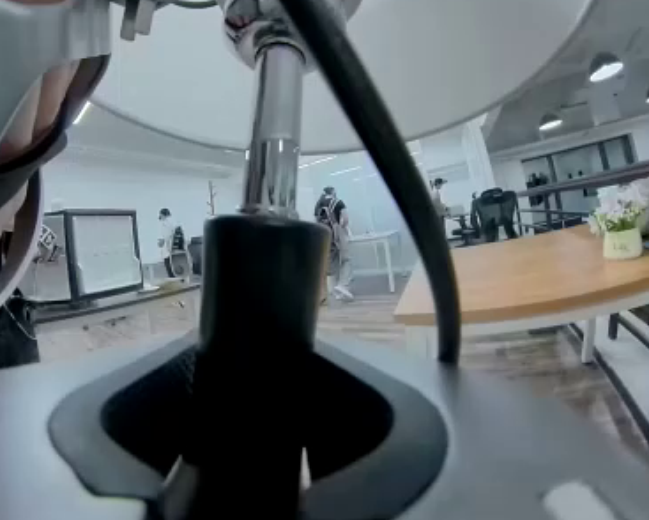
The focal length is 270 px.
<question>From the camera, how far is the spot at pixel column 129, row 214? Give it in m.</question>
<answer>Depth: 1.127 m.</answer>
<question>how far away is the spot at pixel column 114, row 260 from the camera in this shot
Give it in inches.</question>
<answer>It's roughly 40.7 in from the lens.</answer>
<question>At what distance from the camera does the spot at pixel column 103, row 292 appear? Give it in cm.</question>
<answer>Somewhere near 97.4 cm.</answer>
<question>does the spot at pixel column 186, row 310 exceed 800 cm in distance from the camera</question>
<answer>Nope</answer>
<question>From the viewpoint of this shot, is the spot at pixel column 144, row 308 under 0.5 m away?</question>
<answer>Nope</answer>
